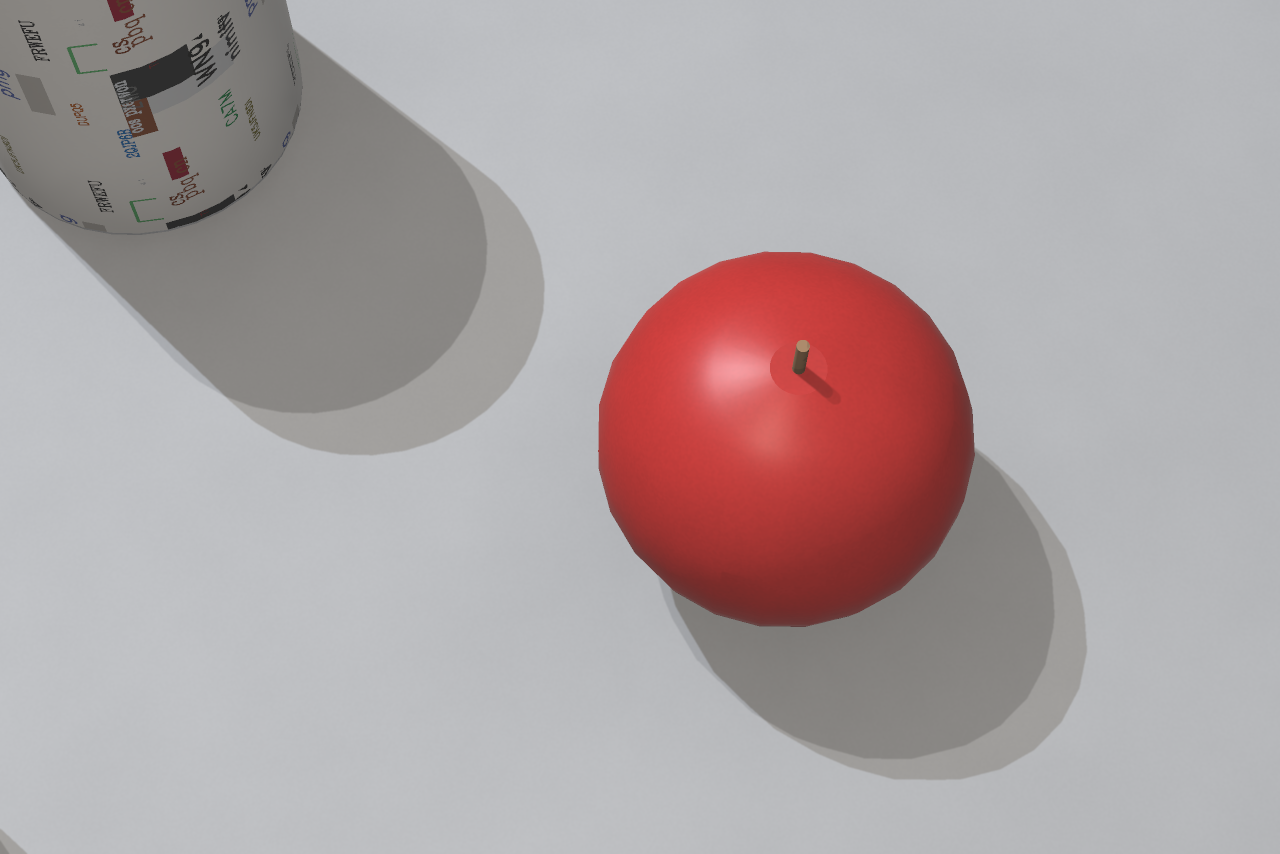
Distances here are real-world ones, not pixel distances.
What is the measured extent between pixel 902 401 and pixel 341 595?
5.19 inches

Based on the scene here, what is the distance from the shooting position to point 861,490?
0.425m

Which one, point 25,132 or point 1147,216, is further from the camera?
point 1147,216

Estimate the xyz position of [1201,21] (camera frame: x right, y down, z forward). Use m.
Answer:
(0.135, -0.097, 0.541)

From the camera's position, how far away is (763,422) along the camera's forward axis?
1.390 ft

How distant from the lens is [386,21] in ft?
1.762

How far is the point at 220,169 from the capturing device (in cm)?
49.7

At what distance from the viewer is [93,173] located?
483mm

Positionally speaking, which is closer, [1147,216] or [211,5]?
[211,5]

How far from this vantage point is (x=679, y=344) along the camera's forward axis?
1.427ft

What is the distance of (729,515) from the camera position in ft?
1.400

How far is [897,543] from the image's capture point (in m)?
0.434

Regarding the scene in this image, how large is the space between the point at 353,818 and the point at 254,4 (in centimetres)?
17.0

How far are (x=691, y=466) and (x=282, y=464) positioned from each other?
0.110 metres

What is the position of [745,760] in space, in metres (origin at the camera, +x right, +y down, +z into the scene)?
(0.022, 0.070, 0.469)

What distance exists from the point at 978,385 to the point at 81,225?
0.205 m

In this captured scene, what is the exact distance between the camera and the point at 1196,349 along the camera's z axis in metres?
0.507

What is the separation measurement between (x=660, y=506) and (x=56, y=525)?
141 millimetres

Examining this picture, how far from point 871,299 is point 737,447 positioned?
0.042 meters

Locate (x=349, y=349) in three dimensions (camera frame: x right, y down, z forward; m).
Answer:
(-0.065, -0.017, 0.504)

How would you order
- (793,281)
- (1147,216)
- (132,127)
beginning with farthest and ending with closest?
(1147,216) > (132,127) > (793,281)

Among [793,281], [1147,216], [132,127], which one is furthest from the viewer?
[1147,216]
